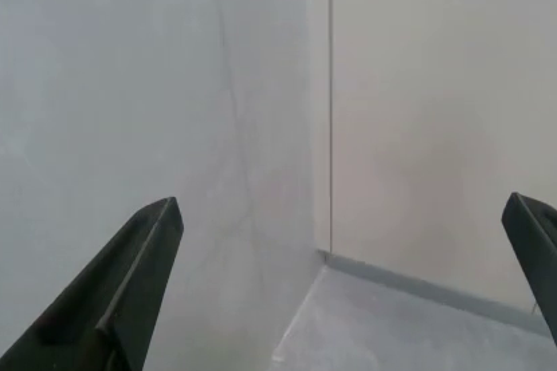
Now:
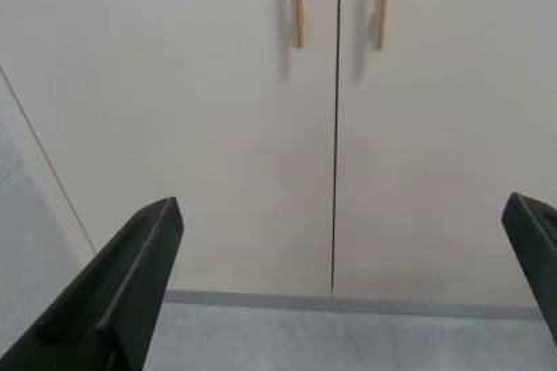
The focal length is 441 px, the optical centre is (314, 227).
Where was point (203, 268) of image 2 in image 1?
[422, 253]
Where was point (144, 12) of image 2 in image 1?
[479, 34]
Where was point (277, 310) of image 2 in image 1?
[464, 307]
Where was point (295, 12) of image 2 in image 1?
out of view
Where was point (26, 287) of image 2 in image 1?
[292, 233]
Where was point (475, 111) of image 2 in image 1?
out of view
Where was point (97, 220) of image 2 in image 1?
[352, 192]
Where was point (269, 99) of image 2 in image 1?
out of view
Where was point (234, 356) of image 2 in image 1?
[422, 337]
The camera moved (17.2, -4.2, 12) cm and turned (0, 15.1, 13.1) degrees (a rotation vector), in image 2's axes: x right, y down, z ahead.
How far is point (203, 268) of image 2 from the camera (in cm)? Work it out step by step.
Same point in image 1: (422, 253)
Lens distortion: small
Corrected for the turn = (422, 253) rotated by (0, -15.1, -13.1) degrees = (308, 241)
Shift in x = 308 - 203 = 105 px
Pixels from centre = 308 - 314 = -6 px
Depth = (focal length · move right - pixels from centre · move ahead) / shift = (441 · 17.2 - (-6) · 12) / 105 = (7585.2 - (-72)) / 105 = 7657.2 / 105 = 72.9 cm
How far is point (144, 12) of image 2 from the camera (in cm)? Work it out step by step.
Same point in image 1: (479, 34)
Lens distortion: small
Corrected for the turn = (479, 34) rotated by (0, -15.1, -13.1) degrees = (312, 25)
Shift in x = 312 - 144 = 168 px
Pixels from centre = 312 - 314 = -2 px
Depth = (focal length · move right - pixels from centre · move ahead) / shift = (441 · 17.2 - (-2) · 12) / 168 = (7585.2 - (-24)) / 168 = 7609.2 / 168 = 45.3 cm
